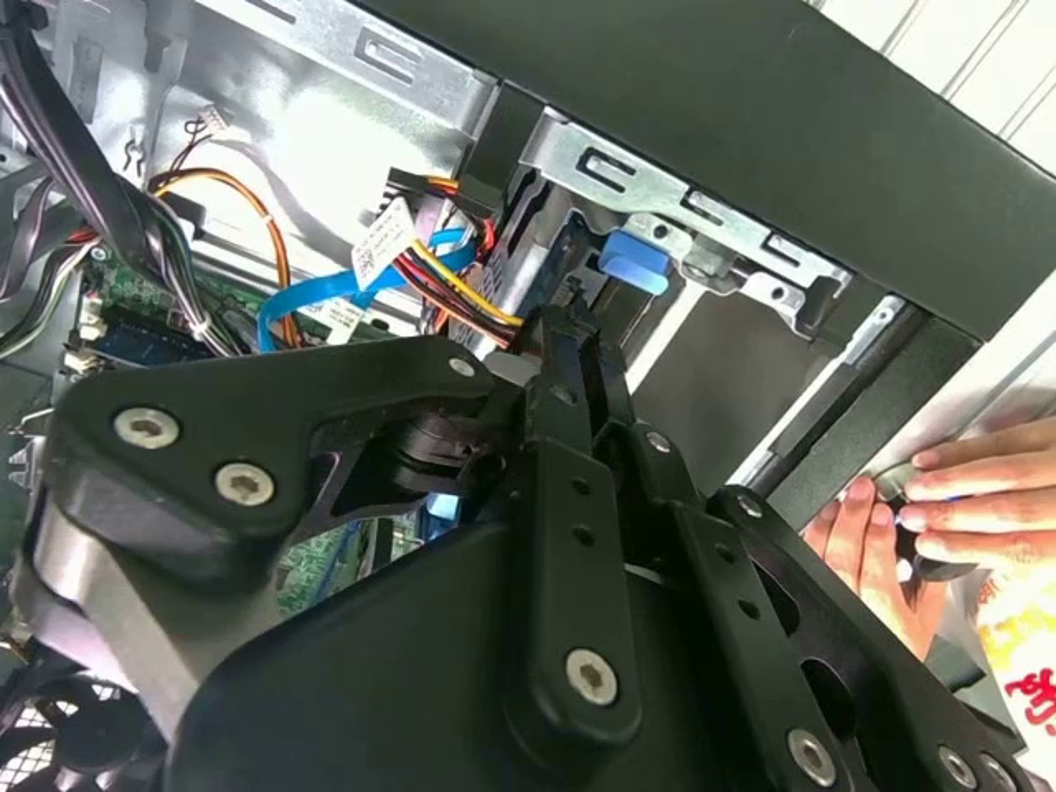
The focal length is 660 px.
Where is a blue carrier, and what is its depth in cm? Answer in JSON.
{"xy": [644, 258], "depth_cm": 15.4}
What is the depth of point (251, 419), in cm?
7.7
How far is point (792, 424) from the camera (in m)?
0.176
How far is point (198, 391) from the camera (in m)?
0.077
